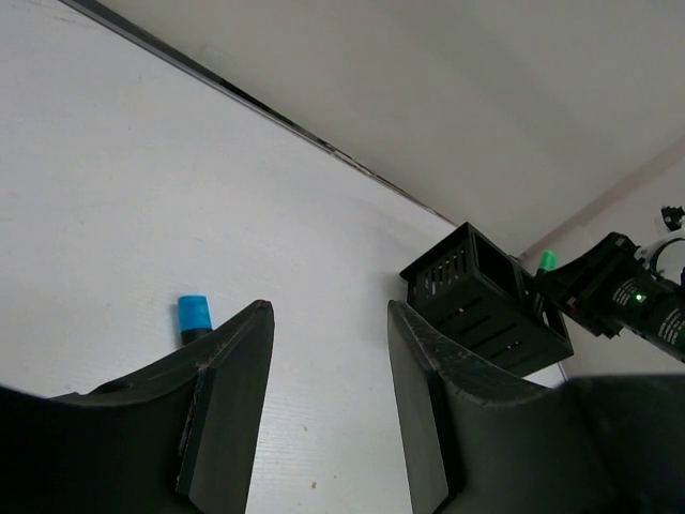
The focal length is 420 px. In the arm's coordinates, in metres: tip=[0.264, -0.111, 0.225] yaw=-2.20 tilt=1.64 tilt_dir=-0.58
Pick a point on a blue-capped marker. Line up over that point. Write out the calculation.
Blue-capped marker: pixel (194, 307)
Where the gripper would land: (140, 472)
Error right in the image ~ -0.002 m
Error up in the image ~ 0.126 m
Image right, in the arm's axes = (cos(yaw), sin(yaw)) = (cos(-2.20), sin(-2.20)) = (-0.589, -0.808)
Image up, in the arm's axes = (-sin(yaw), cos(yaw)) = (0.808, -0.589)
Move = error right * image right + error up * image up = -0.002 * (-0.589, -0.808) + 0.126 * (0.808, -0.589) = (0.103, -0.073) m
New position = tip + move = (0.264, -0.111) + (0.103, -0.073) = (0.367, -0.184) m
Length of the move = sqrt(0.103**2 + (-0.073)**2) = 0.126 m
Lined up before the move (within 0.02 m)? 0.126 >= 0.02, so no
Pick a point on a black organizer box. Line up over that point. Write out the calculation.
Black organizer box: pixel (469, 288)
Where the gripper would land: (140, 472)
Error right in the image ~ 0.266 m
Error up in the image ~ 0.217 m
Image right, in the arm's axes = (cos(yaw), sin(yaw)) = (cos(-2.20), sin(-2.20)) = (-0.589, -0.808)
Image up, in the arm's axes = (-sin(yaw), cos(yaw)) = (0.808, -0.589)
Move = error right * image right + error up * image up = 0.266 * (-0.589, -0.808) + 0.217 * (0.808, -0.589) = (0.019, -0.343) m
New position = tip + move = (0.264, -0.111) + (0.019, -0.343) = (0.283, -0.454) m
Length of the move = sqrt(0.019**2 + (-0.343)**2) = 0.344 m
Lined up before the move (within 0.02 m)? 0.344 >= 0.02, so no
